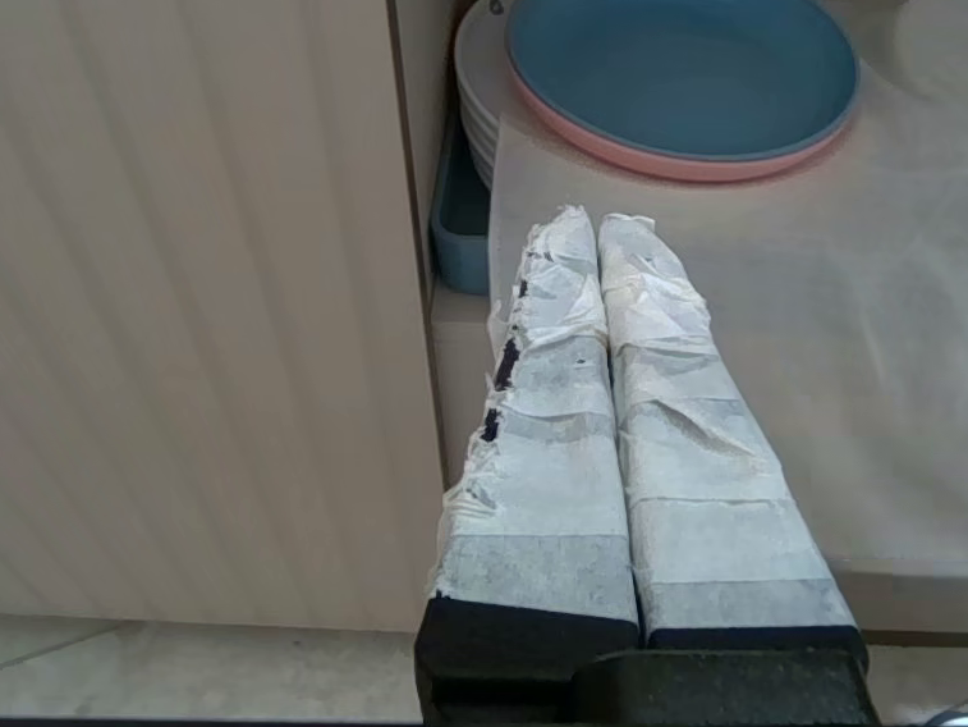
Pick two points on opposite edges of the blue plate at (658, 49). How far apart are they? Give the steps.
Physical span ~ 18.8 cm
Edges: (509, 19), (855, 89)
Span in the image = sqrt((855 - 509)**2 + (89 - 19)**2) = 353 px
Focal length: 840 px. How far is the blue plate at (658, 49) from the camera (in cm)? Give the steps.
Depth = focal length * physical span / span in the image = 840 * 18.8 / 353 = 44.7 cm
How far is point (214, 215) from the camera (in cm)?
34.8
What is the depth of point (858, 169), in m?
0.42
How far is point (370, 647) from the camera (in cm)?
69.9
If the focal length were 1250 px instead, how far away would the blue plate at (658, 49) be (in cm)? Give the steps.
Depth = focal length * physical span / span in the image = 1250 * 18.8 / 353 = 66.6 cm
